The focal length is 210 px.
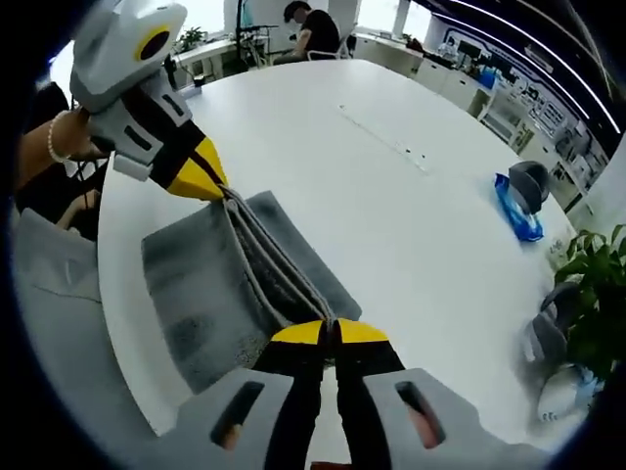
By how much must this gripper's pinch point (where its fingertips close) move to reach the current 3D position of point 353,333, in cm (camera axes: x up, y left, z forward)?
(0.5, -0.3, -3.8)

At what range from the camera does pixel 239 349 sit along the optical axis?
0.148 meters

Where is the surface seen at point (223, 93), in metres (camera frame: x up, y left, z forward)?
(0.400, 0.297, 0.465)

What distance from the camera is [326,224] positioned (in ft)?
0.823

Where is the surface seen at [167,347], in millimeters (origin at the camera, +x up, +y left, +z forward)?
(-128, 168, 147)

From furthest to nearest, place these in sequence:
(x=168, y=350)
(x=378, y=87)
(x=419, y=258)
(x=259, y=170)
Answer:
(x=378, y=87)
(x=259, y=170)
(x=419, y=258)
(x=168, y=350)

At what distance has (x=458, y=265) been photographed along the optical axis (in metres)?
0.236

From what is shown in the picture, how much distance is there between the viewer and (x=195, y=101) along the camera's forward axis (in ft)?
1.454

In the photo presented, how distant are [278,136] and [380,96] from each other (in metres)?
0.374

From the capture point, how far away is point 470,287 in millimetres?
220

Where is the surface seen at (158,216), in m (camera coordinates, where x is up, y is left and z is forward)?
(0.017, 0.242, 0.233)

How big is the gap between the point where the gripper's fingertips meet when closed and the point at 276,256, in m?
0.059

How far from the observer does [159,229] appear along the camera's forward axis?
0.729 ft

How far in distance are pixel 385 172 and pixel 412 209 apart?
0.076 metres

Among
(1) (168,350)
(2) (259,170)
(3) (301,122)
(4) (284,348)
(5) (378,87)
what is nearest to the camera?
(4) (284,348)

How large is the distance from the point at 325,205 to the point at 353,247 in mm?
68

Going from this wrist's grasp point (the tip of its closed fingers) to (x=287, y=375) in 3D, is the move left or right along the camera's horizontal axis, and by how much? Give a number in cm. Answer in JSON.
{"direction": "left", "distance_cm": 2.4}

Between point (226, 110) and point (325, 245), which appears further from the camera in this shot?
point (226, 110)

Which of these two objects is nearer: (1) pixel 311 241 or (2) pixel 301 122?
(1) pixel 311 241

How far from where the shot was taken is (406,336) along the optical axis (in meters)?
0.186

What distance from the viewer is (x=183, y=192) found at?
0.127 m

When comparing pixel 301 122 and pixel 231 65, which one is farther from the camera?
pixel 231 65

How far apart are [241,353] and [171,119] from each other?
0.201m

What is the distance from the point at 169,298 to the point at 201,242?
0.251 feet

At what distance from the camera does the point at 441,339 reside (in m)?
0.183

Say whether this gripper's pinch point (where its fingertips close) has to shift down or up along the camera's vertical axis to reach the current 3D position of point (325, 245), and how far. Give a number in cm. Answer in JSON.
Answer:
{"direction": "up", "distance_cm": 3.6}

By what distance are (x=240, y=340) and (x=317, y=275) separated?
101mm
